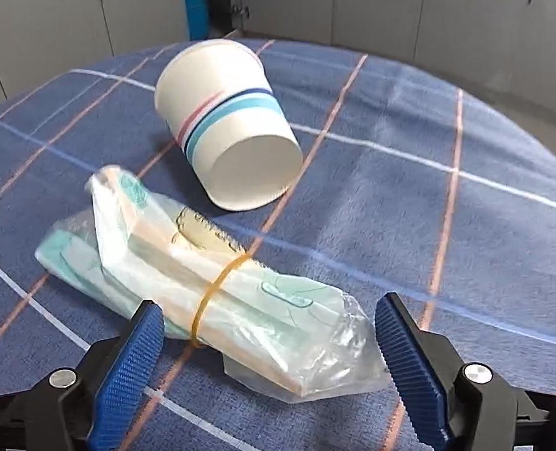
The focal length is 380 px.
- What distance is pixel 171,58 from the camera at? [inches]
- Approx. 12.1 in.
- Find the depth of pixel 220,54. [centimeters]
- Approx. 19.5 cm.
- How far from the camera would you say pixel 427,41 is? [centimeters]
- Approx. 134.6 cm.
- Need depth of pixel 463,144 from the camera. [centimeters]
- Approx. 22.5 cm.
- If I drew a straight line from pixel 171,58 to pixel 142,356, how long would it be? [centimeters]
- Approx. 29.0 cm.
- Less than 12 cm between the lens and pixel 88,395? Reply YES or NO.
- YES.
